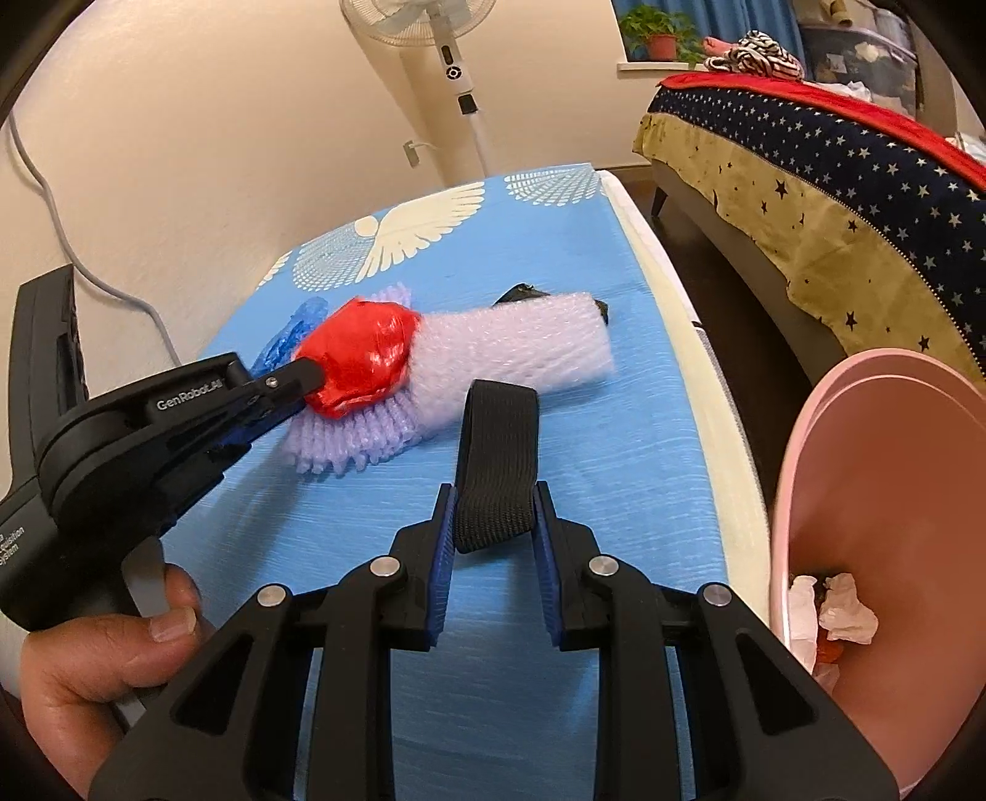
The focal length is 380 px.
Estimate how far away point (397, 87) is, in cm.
89.9
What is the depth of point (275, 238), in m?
0.481
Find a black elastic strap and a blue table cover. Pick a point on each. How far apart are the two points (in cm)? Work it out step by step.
Black elastic strap: pixel (497, 456), depth ≈ 13.1 cm
Blue table cover: pixel (494, 678), depth ≈ 9.8 cm
Gap in the image plane ≈ 6.9 cm
Depth gap = 13.1 - 9.8 = 3.3 cm
Straight-line distance = √(gap in the image plane² + depth gap²) = √(6.9² + 3.3²) = 7.6 cm
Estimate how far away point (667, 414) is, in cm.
14.0
